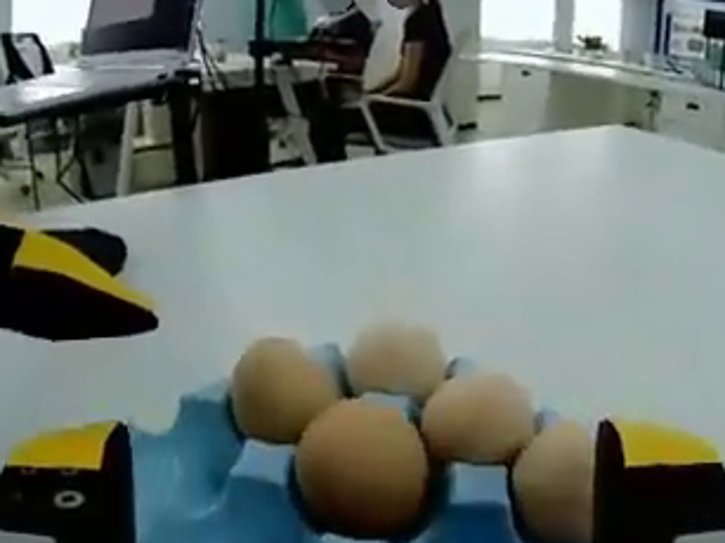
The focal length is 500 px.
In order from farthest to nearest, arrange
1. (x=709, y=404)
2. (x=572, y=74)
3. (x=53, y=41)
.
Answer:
(x=53, y=41)
(x=572, y=74)
(x=709, y=404)

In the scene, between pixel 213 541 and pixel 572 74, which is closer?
pixel 213 541

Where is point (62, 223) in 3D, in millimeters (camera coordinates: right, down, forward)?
(-281, -36, 407)

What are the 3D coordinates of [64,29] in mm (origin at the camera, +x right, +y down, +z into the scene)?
(-2533, -1937, 3284)

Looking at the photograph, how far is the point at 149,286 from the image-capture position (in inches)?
12.69

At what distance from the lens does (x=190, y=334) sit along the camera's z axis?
27.7 cm

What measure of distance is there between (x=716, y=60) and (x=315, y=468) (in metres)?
6.159

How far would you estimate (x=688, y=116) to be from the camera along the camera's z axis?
2118 millimetres

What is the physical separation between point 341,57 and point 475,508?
2367 millimetres

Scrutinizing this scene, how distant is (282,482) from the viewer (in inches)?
5.66

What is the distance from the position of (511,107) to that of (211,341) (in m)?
3.315

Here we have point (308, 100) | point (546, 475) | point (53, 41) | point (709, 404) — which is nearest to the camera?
point (546, 475)

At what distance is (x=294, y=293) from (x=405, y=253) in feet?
0.330

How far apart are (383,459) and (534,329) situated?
18.6 cm

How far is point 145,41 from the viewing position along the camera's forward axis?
23.10 inches

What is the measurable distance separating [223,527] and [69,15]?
4.504 m

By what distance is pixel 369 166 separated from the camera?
1.984 ft

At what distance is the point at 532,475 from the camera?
13.7cm

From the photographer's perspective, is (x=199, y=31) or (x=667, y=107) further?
(x=667, y=107)

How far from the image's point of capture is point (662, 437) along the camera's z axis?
0.291ft

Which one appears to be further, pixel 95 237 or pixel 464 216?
pixel 464 216

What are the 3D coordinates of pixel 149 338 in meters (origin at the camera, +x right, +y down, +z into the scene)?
(-0.122, 0.042, 0.270)

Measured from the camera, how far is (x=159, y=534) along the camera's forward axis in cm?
12.9
